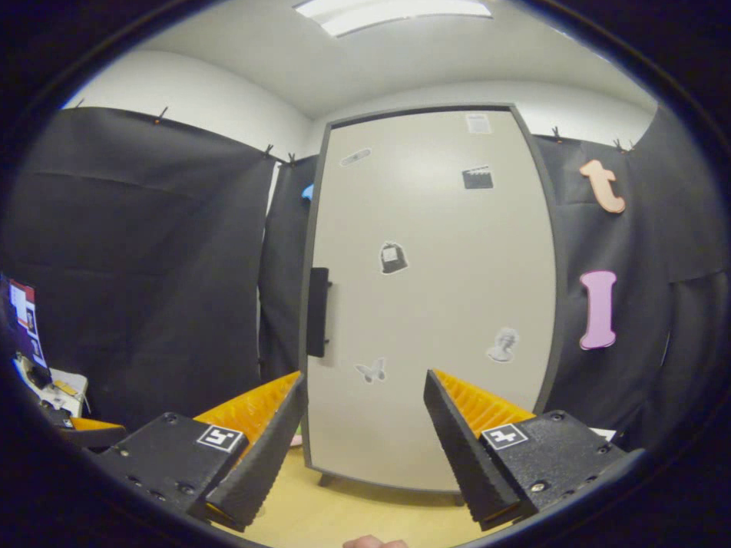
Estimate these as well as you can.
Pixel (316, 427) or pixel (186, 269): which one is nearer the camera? pixel (316, 427)
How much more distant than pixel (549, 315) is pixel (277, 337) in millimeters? 859
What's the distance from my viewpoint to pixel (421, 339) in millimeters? 305
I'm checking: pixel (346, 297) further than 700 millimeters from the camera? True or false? False
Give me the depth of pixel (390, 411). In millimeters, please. 304
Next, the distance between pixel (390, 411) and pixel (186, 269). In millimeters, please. 1000
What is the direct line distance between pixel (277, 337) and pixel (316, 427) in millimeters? 832
